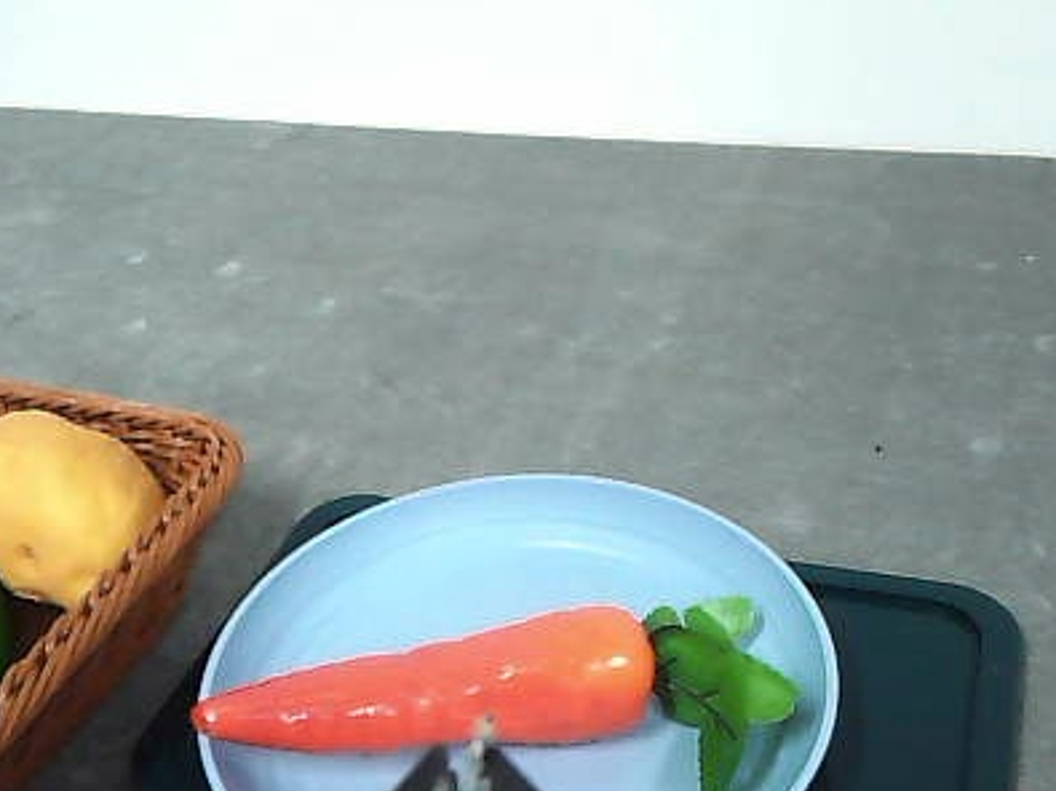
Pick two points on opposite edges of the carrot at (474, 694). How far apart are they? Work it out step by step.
Physical span ≈ 12.6 cm
Edge pixels: (238, 742), (652, 659)
Apparent span = √((652 - 238)² + (742 - 659)²) = 422 px
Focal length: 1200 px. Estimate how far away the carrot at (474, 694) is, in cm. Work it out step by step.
Depth = focal length · physical span / apparent span = 1200 · 12.6 / 422 = 35.8 cm
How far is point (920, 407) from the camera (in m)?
0.509
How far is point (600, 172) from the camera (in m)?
0.726
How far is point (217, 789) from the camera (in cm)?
35.3
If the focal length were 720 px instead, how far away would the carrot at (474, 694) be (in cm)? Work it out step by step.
Depth = focal length · physical span / apparent span = 720 · 12.6 / 422 = 21.5 cm
